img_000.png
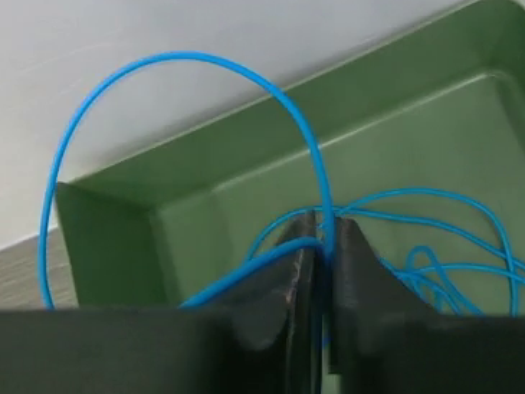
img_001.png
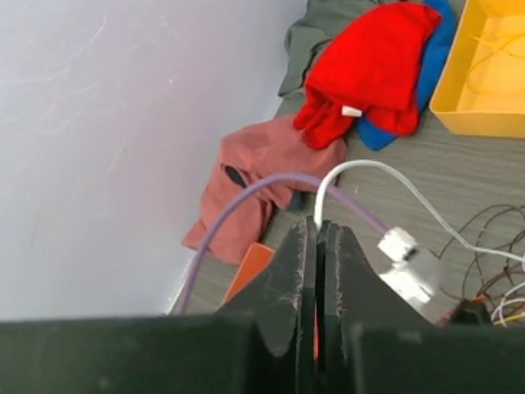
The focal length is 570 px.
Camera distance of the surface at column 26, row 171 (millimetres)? 810 millimetres.
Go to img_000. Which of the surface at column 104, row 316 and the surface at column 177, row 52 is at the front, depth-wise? The surface at column 104, row 316, it seems.
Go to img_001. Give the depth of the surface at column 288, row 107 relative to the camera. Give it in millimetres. I'd estimate 950 millimetres.
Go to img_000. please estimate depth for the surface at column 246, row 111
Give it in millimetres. About 227 millimetres.
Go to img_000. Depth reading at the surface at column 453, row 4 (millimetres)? Around 206 millimetres.
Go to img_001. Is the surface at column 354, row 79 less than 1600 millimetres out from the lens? Yes
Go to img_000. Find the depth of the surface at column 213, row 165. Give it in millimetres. The depth is 261 millimetres.
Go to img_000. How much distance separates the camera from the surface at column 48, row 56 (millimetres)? Roughly 186 millimetres.
